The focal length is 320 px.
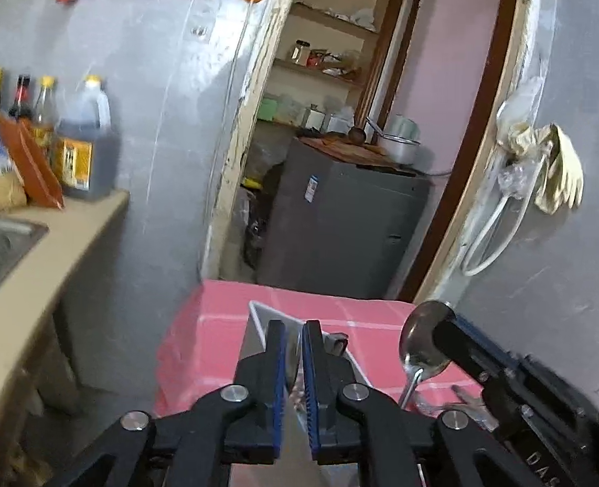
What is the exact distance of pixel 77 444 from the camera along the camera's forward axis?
0.683 metres

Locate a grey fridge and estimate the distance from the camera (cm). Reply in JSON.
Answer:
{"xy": [340, 223], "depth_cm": 123.3}

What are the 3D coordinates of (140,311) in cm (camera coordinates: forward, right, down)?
(79.4, -43.2, 18.7)

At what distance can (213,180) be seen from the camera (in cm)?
69.5

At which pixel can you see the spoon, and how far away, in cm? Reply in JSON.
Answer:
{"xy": [421, 333], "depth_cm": 16.6}

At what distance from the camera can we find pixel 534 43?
2.182 ft

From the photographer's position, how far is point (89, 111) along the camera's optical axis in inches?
19.33

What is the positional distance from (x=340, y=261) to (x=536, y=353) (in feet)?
2.753

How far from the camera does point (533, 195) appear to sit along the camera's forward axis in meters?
0.716

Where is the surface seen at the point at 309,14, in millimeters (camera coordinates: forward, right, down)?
(1650, 69, -1430)

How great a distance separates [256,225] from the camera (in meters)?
1.794

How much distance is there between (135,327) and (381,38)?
2020 mm

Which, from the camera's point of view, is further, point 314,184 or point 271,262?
point 271,262

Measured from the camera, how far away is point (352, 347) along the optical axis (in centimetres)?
40.3

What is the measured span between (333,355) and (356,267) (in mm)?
1281

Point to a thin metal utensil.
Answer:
(295,367)

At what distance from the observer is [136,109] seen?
578mm

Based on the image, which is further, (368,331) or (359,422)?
(368,331)

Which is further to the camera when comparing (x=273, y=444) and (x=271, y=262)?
(x=271, y=262)

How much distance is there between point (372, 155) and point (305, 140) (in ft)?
1.029
